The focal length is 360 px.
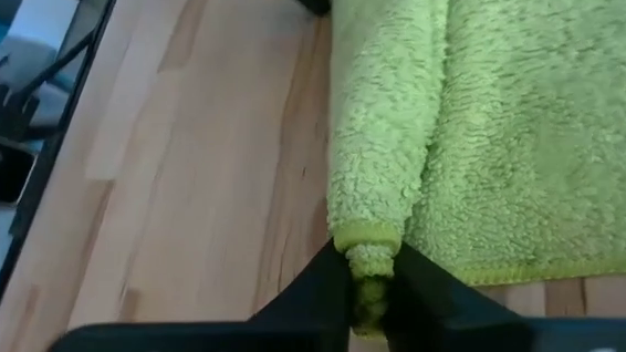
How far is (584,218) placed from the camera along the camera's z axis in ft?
0.272

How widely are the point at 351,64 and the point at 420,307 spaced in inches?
3.05

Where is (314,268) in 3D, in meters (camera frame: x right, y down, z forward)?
(0.000, 0.021, 0.079)

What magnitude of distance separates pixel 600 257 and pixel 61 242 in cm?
23.5

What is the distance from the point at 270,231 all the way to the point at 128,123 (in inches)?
4.76

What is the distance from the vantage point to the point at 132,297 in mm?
148

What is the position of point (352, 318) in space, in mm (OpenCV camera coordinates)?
(9, 33, 82)

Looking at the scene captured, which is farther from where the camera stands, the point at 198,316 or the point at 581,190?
the point at 198,316

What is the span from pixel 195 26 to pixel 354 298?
0.159 metres

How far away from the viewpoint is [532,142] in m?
0.095

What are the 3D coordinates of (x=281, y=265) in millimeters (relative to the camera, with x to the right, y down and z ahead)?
(-10, 27, 110)

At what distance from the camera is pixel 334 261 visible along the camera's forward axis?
0.272ft

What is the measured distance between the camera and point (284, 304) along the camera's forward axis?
63mm

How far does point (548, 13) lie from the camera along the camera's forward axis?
0.335 ft

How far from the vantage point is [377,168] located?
10.0 cm

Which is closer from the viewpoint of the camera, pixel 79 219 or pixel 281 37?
pixel 281 37

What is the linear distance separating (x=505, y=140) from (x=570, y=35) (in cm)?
3.4

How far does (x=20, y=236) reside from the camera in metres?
0.229

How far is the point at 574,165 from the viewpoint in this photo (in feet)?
0.287

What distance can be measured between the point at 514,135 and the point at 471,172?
0.015 meters

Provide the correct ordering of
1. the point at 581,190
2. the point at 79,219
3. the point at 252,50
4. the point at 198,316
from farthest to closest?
1. the point at 79,219
2. the point at 252,50
3. the point at 198,316
4. the point at 581,190

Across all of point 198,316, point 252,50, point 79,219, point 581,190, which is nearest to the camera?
point 581,190
